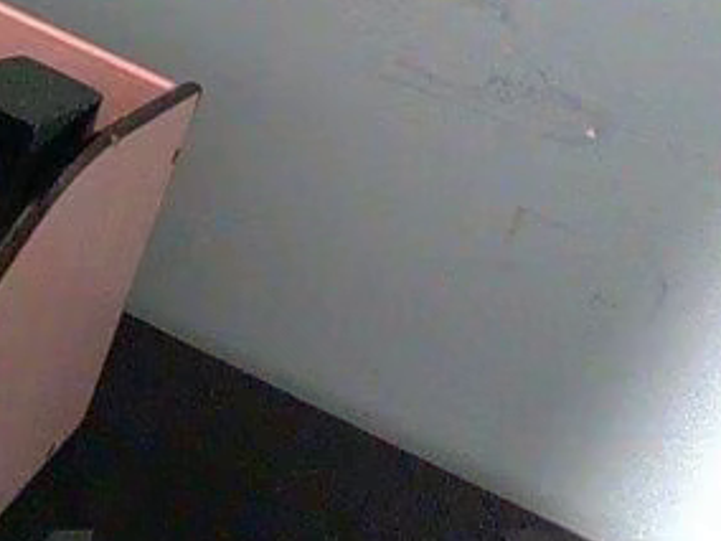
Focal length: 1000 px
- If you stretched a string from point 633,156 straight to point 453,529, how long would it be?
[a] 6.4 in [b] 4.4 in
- a
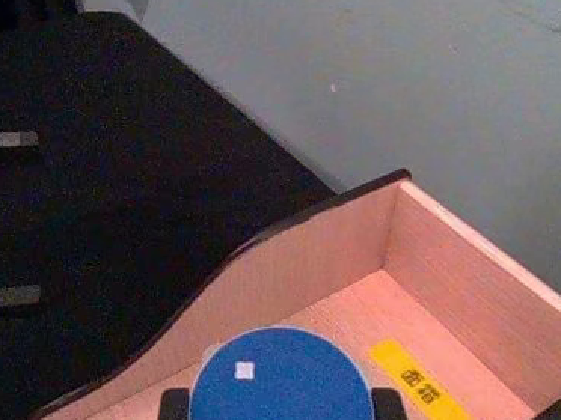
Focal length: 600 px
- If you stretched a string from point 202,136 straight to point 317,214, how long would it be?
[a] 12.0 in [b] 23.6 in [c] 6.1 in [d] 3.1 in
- a
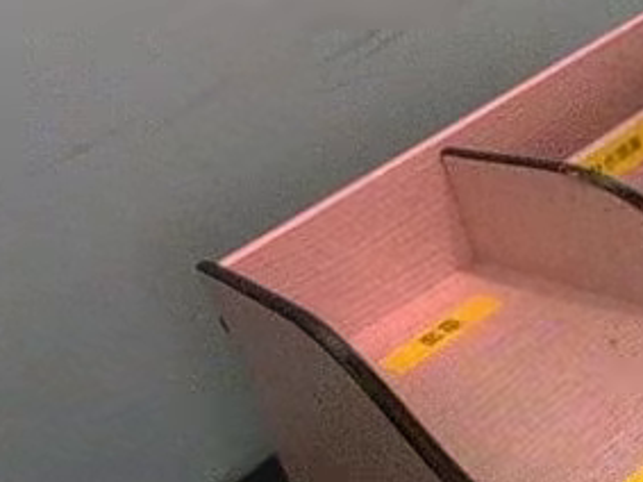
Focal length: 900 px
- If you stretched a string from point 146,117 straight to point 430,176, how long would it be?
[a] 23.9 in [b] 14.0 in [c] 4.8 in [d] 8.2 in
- c
